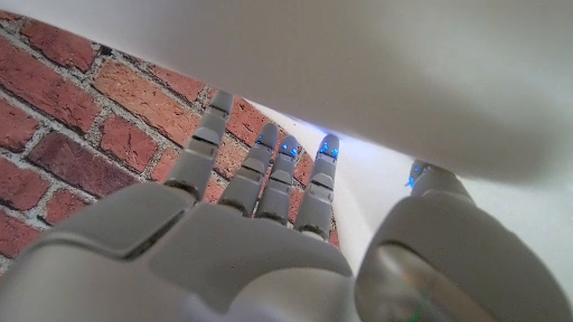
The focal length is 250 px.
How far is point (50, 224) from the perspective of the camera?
1.330 ft

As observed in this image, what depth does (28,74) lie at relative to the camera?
14.88 inches

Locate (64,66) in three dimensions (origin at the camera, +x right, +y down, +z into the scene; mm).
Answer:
(-337, -133, 388)

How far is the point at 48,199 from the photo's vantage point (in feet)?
1.314

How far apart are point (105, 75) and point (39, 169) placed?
0.167m

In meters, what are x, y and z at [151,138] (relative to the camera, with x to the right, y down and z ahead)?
(-0.225, -0.035, 0.423)

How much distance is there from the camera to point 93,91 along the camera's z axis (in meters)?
0.400

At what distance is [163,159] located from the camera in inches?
16.91

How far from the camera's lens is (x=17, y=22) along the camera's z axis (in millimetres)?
369

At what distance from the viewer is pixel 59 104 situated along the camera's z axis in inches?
15.44

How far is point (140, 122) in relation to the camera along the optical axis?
0.418m

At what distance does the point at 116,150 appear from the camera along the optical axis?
0.413 meters

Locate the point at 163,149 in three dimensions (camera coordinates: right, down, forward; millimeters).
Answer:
(-208, -18, 429)

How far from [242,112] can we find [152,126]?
5.88 inches
